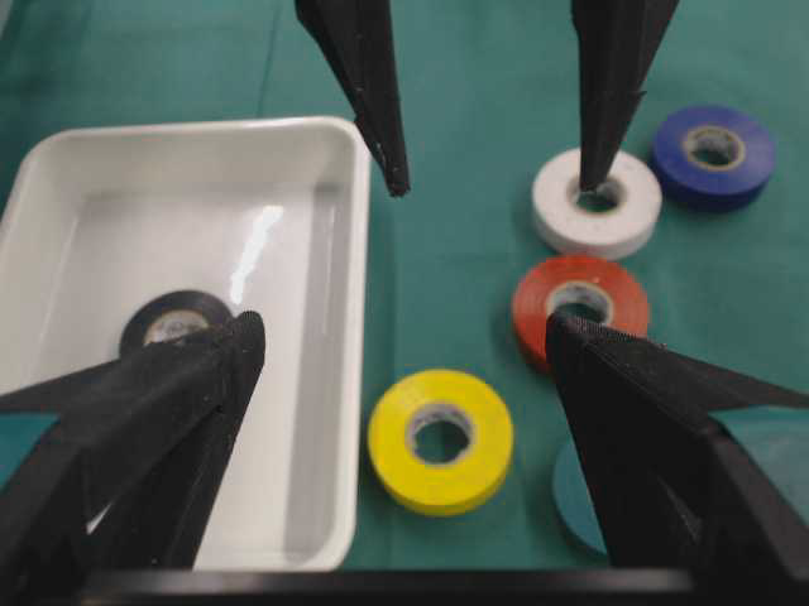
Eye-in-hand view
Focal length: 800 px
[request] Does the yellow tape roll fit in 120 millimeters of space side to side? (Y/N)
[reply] Y.
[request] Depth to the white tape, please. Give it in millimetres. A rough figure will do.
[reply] 472
